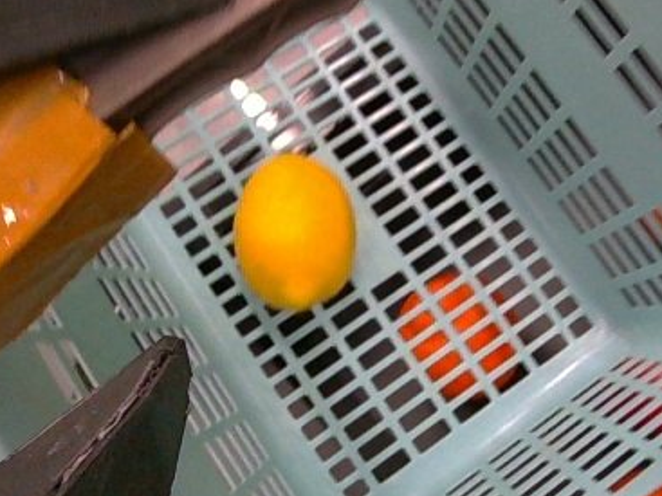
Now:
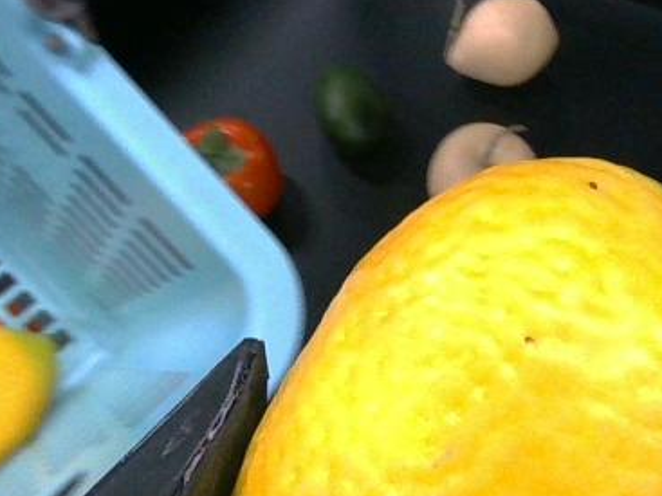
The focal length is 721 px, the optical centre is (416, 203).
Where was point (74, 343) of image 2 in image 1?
[593, 331]
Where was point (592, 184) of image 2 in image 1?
moved
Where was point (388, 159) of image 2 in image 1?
out of view
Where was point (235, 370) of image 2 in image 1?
on the gripper
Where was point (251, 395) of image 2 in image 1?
on the gripper
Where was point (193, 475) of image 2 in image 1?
on the gripper
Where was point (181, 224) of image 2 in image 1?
out of view
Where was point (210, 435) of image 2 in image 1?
on the gripper
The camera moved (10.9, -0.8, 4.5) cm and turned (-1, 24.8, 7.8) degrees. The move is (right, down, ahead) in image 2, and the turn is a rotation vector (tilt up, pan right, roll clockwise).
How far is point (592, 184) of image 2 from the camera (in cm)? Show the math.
In image 1: it moved, so can't triangulate
Depth ≈ 7.9 cm
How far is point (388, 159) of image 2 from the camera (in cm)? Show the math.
In image 1: out of view, so can't triangulate
Depth ≈ 62.6 cm
